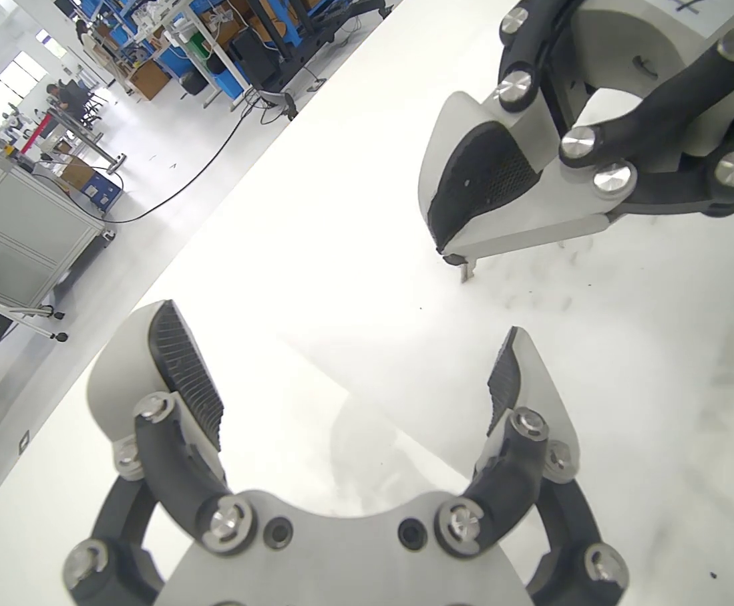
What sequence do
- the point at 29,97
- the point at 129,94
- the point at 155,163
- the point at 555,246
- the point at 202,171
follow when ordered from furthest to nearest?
1. the point at 129,94
2. the point at 29,97
3. the point at 155,163
4. the point at 202,171
5. the point at 555,246

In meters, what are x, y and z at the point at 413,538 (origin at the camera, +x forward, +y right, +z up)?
(0.060, 0.009, -0.046)

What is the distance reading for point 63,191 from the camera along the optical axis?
234.0cm

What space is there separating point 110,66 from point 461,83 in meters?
8.202

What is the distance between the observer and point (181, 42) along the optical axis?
9.482 feet

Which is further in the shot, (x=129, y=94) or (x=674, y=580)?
(x=129, y=94)

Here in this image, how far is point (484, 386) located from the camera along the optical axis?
17.7cm

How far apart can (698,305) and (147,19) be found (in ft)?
11.800

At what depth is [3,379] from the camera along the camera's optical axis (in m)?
2.292

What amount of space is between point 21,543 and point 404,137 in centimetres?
55.2

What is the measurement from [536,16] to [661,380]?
159 millimetres

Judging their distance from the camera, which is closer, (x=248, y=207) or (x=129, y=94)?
(x=248, y=207)

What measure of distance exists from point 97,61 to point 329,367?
8571mm

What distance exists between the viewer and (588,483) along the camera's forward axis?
0.141 meters

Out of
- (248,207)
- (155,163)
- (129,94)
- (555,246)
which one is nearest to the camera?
(555,246)

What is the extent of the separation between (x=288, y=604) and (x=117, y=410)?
0.062 meters

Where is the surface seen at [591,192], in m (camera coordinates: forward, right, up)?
(0.089, 0.062, 0.030)

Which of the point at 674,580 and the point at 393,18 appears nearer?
the point at 674,580

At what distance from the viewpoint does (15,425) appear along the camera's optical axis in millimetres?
1883

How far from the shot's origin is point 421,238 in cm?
24.2

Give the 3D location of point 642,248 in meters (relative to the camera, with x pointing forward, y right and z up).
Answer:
(0.177, 0.152, 0.030)

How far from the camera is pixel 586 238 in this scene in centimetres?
19.2

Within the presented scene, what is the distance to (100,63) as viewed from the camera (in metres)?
5.427
